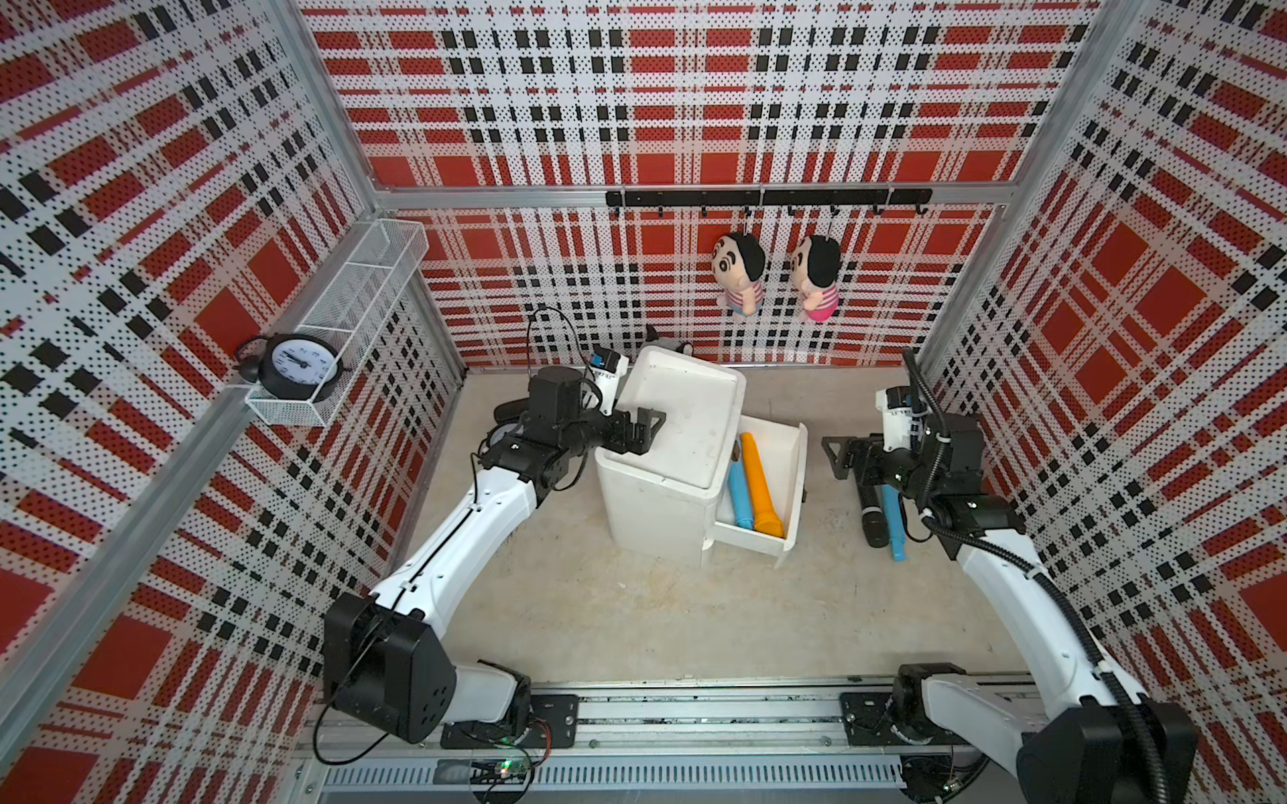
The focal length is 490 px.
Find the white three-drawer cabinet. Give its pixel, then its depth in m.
(665, 500), 0.732 m
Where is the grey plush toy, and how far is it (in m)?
(653, 338), 1.000 m
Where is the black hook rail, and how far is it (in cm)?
(747, 199), 90.3 cm
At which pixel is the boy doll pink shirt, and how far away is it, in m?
(816, 261), 0.948 m
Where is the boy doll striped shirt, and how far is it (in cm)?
(739, 259), 92.7 cm
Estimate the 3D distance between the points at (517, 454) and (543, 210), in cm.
59.4
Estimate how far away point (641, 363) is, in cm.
86.5
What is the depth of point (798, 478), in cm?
86.6
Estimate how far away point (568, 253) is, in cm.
103.8
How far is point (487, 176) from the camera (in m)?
0.904
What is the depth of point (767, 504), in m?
0.866
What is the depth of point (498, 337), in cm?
121.5
